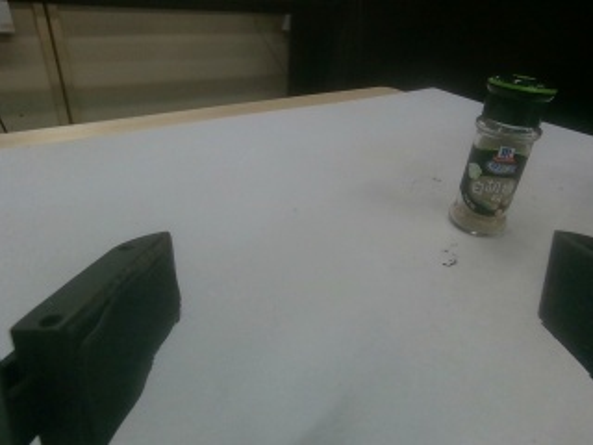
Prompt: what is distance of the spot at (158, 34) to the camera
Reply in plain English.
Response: Roughly 1.46 m.

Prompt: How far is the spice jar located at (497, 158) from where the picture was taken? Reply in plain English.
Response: Around 0.26 m.

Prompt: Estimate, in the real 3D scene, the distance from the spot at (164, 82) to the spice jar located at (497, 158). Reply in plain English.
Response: approx 1.53 m

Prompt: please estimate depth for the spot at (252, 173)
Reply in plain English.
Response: 0.34 m.

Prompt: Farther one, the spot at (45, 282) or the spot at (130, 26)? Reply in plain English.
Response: The spot at (130, 26) lies farther out.

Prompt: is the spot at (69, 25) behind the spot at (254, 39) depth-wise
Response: no

